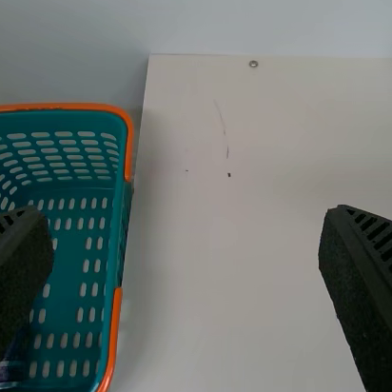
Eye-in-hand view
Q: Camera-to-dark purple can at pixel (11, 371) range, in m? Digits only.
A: 0.493
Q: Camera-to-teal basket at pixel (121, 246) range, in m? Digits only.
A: 0.426
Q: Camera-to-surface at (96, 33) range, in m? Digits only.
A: 0.566
